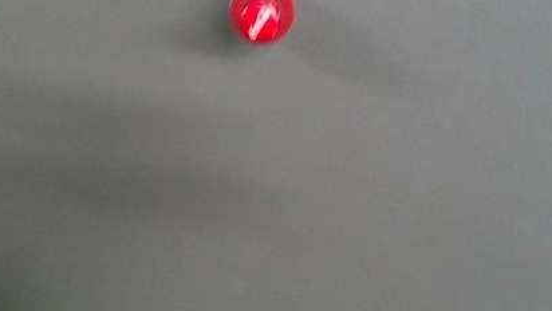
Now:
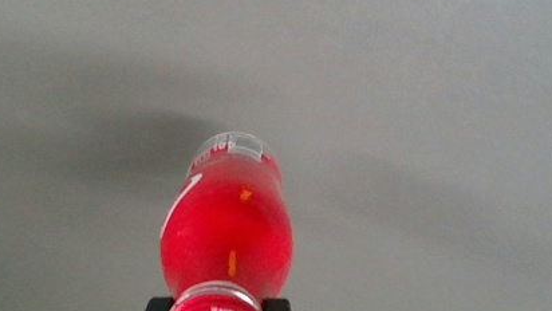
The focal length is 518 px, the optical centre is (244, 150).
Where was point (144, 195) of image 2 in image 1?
[147, 96]
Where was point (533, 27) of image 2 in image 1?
out of view
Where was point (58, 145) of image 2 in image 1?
[74, 54]
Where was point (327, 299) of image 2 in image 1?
[305, 187]
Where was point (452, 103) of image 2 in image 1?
[402, 8]
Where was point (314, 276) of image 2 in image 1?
[293, 166]
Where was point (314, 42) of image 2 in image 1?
out of view
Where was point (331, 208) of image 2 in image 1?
[305, 104]
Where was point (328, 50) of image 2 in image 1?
out of view
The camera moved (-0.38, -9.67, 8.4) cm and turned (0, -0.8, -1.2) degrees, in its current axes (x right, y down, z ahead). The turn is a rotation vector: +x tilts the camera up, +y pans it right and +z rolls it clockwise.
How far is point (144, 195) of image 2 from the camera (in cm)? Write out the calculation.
Same point in image 1: (147, 96)
Lens distortion: small
With the camera's turn undone = (147, 96) rotated by (0, 0.8, 1.2) degrees = (156, 94)
Disparity in y = 94 - 195 = -101 px
Pixels from centre = 94 - 150 = -56 px
Depth = (focal length · move down - pixels from centre · move ahead) / disparity = (518 · (-9.67) - (-56) · 8.4) / (-101) = (-5009.06 - (-470.4)) / (-101) = -4538.66 / (-101) = 44.9 cm
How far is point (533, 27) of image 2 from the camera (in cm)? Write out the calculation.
Same point in image 1: out of view, so can't triangulate
Estimated depth ≈ 39.1 cm
